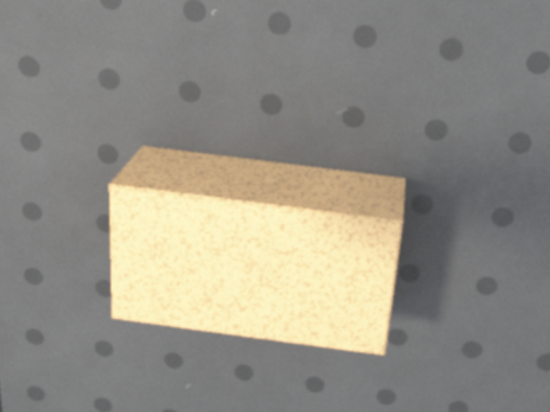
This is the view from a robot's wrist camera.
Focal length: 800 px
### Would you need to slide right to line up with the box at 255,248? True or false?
false

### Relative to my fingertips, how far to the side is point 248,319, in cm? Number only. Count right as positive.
-2.1

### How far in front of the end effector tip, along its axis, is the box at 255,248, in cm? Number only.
10.6

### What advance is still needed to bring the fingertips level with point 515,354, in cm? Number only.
13.8

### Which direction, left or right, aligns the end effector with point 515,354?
right

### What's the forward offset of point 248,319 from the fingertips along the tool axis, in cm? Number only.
11.0

